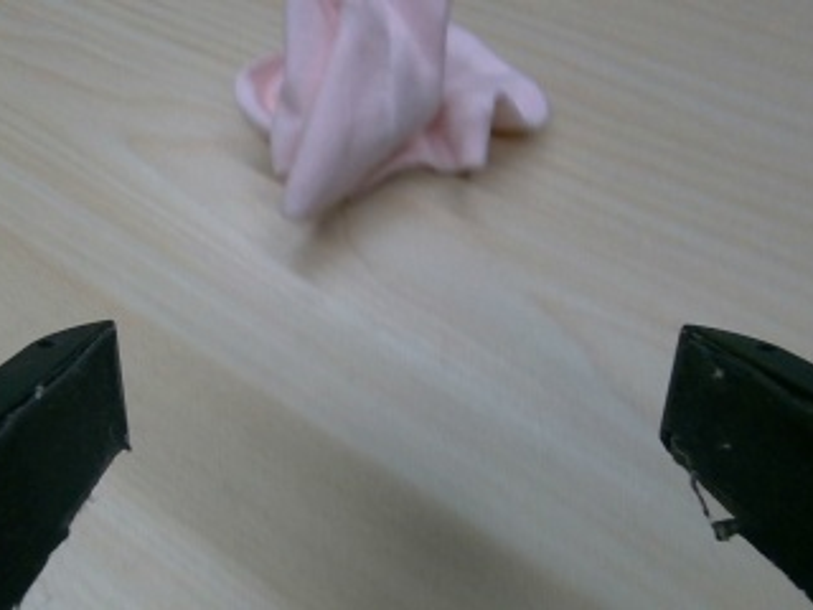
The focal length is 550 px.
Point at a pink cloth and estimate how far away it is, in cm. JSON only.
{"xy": [384, 95], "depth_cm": 16.8}
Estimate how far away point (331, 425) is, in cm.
15.7
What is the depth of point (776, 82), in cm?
20.5
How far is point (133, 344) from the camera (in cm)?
17.1
